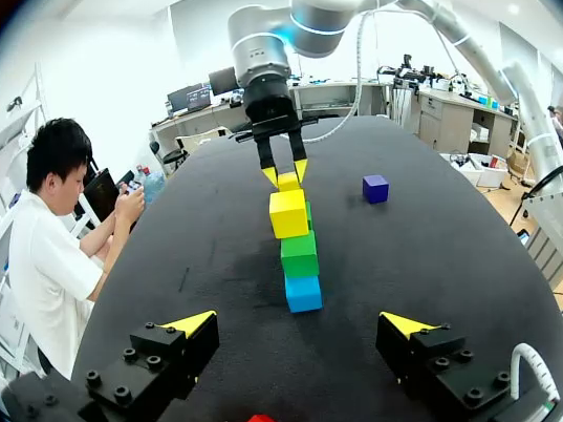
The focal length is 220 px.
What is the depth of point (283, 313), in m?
0.208
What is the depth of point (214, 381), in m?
0.160
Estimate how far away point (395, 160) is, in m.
0.413
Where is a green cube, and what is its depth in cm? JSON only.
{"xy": [299, 258], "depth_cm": 18.5}
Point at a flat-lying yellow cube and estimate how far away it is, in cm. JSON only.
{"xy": [287, 182], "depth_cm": 21.4}
